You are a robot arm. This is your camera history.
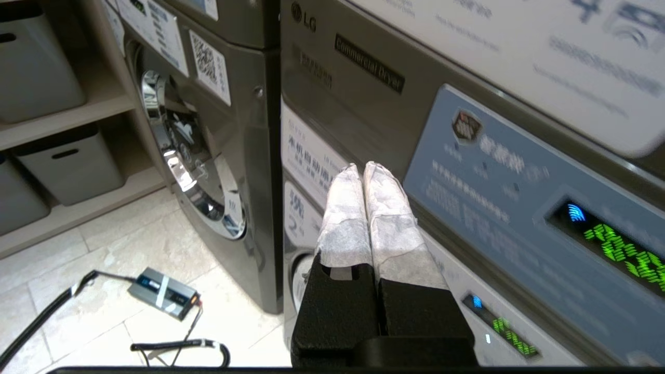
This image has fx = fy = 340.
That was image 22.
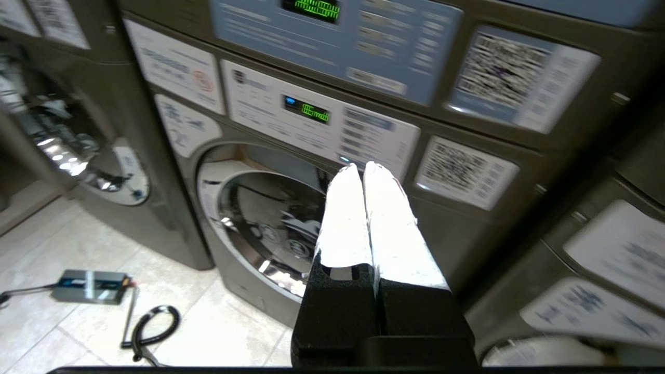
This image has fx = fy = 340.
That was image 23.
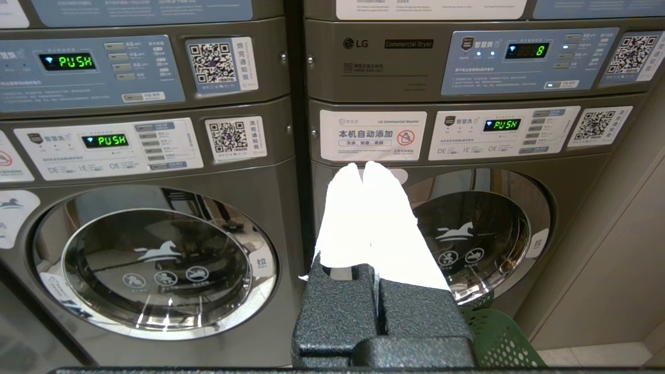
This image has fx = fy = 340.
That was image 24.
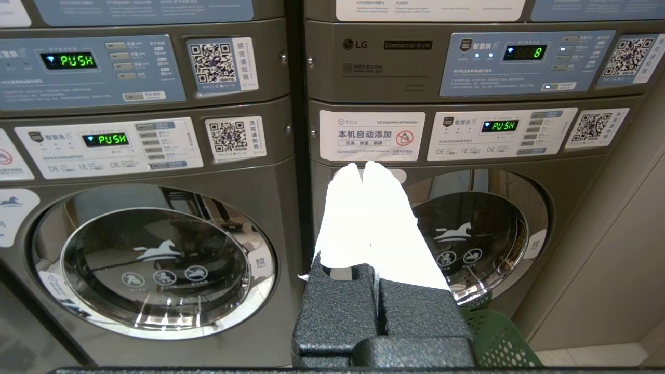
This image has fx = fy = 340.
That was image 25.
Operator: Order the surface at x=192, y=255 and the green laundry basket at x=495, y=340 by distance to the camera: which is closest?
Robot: the surface at x=192, y=255
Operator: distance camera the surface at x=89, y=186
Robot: 63.2 centimetres
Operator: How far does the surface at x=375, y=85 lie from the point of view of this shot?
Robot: 56.6 centimetres
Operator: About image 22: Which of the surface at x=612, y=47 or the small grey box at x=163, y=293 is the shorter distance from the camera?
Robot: the surface at x=612, y=47
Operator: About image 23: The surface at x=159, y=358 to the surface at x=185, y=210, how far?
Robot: 49.8 centimetres
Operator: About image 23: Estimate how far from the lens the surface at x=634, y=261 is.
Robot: 37.3 centimetres
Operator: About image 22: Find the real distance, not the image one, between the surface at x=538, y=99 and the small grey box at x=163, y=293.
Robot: 127.3 centimetres
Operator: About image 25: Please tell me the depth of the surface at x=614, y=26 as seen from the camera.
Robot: 53.7 centimetres
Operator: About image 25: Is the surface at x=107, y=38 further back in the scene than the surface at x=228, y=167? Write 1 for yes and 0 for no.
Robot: 0
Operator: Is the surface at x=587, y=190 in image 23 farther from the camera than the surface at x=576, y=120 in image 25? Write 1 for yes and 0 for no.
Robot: 0
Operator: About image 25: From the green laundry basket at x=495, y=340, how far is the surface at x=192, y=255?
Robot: 92.6 centimetres
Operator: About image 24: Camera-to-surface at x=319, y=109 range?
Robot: 60.2 centimetres
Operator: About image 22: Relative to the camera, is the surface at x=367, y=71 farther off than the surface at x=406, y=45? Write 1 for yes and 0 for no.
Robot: 1
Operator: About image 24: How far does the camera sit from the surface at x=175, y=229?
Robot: 74.0 centimetres
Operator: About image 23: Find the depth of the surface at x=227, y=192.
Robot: 74.0 centimetres
